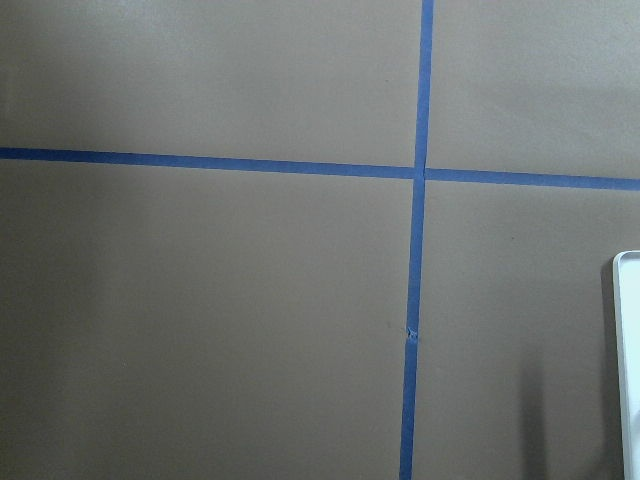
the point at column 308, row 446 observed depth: 37.6 cm
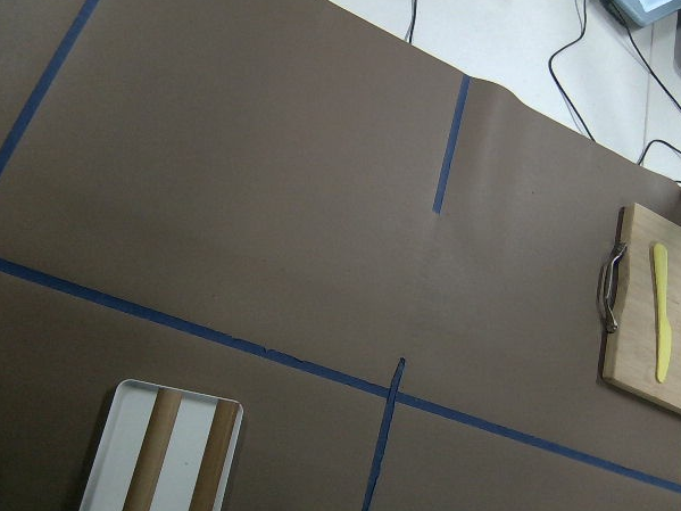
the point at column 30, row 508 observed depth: 39.5 cm
